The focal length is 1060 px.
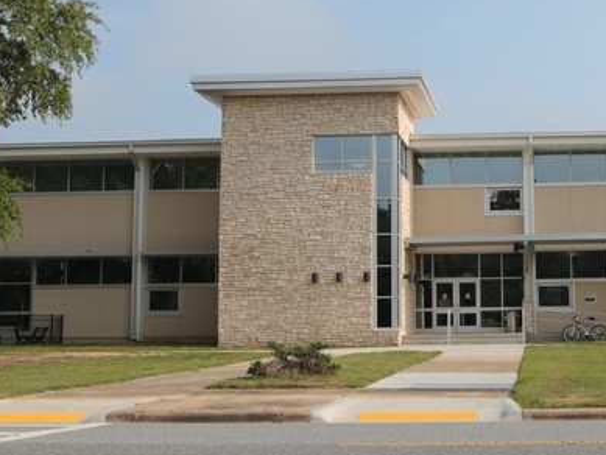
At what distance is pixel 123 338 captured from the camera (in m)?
40.4

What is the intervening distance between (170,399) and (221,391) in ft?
4.40

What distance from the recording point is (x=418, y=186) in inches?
1477

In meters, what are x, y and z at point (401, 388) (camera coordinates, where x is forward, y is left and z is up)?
(16.15, -1.50, -2.44)

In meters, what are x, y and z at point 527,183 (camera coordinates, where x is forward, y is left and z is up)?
(36.56, -7.85, 1.54)

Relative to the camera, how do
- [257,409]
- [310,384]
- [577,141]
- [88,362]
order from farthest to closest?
[577,141]
[88,362]
[310,384]
[257,409]

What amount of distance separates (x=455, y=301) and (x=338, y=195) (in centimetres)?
616

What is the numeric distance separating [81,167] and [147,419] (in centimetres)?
2859

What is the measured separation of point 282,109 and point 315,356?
1746 cm

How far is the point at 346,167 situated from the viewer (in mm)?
34613

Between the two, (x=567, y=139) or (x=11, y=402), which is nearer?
(x=11, y=402)

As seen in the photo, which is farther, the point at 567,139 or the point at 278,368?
the point at 567,139

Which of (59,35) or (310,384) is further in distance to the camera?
(59,35)

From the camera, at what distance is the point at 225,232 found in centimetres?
3526

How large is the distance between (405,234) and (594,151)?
748 centimetres

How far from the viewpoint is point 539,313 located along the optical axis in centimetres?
3635

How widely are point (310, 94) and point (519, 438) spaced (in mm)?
25473

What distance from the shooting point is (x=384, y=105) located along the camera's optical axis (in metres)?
34.4

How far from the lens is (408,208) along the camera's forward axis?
120ft

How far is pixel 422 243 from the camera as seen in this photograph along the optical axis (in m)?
35.5

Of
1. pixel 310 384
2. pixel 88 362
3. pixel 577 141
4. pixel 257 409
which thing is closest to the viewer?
pixel 257 409

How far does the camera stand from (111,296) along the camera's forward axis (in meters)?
40.5

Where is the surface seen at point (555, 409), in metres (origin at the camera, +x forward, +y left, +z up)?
(12.44, -3.00, -2.18)
